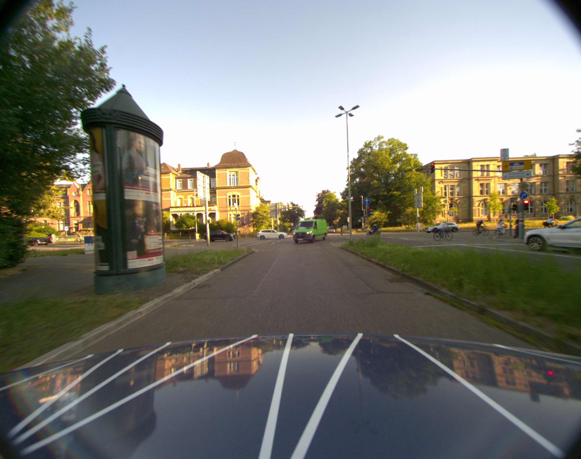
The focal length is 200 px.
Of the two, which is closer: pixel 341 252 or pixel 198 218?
pixel 341 252

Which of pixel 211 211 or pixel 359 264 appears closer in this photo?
pixel 359 264

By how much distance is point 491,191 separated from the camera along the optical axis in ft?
158

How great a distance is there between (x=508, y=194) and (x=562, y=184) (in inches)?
466

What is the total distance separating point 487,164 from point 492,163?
1.10 m

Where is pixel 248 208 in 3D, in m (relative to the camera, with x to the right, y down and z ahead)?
(-9.26, -4.95, 43.65)

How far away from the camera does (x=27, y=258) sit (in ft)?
28.5

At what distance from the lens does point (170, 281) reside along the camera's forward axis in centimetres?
665

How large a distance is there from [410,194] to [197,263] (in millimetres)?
46838

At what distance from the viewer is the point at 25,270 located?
880 cm

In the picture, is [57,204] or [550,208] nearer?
[57,204]

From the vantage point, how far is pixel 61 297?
527 centimetres

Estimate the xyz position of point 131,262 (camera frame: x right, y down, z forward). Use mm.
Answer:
(-3906, 739, 4984)

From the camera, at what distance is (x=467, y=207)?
49.1 metres

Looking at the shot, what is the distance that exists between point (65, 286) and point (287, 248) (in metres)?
11.9

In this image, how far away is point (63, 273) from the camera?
8169 millimetres

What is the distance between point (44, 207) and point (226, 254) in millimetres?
19781

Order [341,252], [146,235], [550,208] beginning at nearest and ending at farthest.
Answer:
[146,235] → [341,252] → [550,208]

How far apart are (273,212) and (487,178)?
50.9m

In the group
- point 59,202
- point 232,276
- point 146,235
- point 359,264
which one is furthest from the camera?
point 59,202

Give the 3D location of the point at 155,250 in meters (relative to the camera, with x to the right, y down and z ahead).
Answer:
(-3.70, 0.51, 5.54)

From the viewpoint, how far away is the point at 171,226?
4489 centimetres

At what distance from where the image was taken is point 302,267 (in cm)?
843
